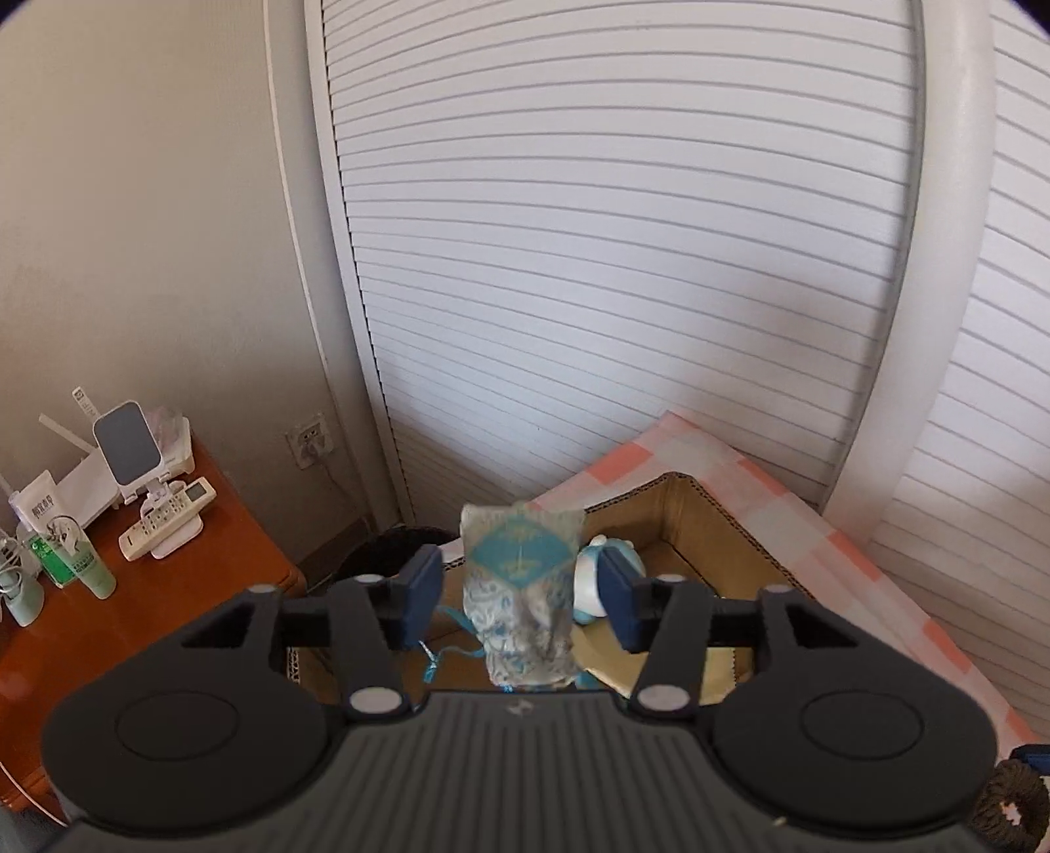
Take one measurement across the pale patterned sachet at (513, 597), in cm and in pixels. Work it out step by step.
Real span ≈ 3.3 cm
Edges: (463, 599), (574, 595)
Span in pixels = √((574 - 463)² + (599 - 595)²) = 111 px
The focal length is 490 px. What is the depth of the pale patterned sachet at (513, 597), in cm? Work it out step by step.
Distance from the camera = focal length · real span / span in pixels = 490 · 3.3 / 111 = 14.6 cm
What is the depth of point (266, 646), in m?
0.068
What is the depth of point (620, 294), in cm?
44.2
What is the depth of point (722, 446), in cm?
42.6
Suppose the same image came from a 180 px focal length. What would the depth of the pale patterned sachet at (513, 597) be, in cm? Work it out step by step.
Distance from the camera = focal length · real span / span in pixels = 180 · 3.3 / 111 = 5.4 cm
